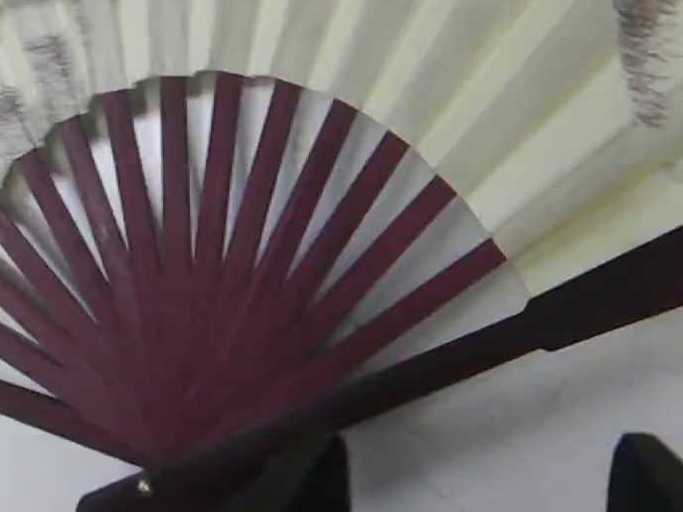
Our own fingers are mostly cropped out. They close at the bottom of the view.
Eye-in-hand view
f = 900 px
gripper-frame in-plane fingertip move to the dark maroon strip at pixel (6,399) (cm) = left: 15 and down: 6
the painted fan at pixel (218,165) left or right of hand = left
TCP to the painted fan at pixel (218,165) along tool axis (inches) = 6
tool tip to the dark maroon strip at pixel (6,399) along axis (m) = 0.16
